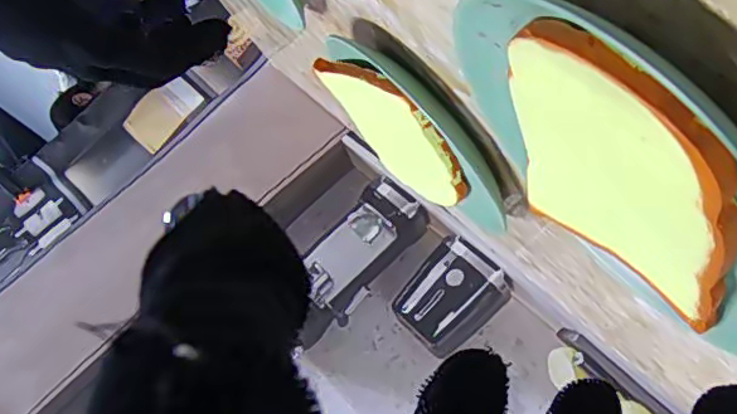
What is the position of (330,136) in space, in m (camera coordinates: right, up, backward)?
(-0.042, 0.087, -0.934)

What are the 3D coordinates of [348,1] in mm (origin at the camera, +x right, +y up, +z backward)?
(-9, 124, -455)

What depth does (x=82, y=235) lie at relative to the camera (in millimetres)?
993

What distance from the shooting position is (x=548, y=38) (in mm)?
220

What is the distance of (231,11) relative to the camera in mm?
989

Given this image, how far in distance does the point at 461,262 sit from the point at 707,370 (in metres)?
0.363

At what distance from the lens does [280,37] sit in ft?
2.571

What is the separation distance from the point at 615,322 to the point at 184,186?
25.50 inches

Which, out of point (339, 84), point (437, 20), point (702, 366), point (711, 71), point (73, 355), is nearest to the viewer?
point (711, 71)

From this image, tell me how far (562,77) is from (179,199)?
805 mm

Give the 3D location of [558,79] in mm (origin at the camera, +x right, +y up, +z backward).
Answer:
(63, 42, -228)

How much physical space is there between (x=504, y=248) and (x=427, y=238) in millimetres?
147

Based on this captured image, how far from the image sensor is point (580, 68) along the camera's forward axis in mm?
212

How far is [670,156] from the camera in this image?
201 mm

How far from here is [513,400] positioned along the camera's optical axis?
25.21 inches

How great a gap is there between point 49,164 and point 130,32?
0.669 metres

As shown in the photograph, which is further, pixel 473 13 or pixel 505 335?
pixel 505 335

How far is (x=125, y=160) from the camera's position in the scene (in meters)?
1.042

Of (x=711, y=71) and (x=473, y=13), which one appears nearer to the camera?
(x=711, y=71)

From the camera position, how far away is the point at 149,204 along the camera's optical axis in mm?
983

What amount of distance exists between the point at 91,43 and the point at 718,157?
1.266 feet

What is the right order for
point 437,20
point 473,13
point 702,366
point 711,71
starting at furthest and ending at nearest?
point 702,366, point 437,20, point 473,13, point 711,71
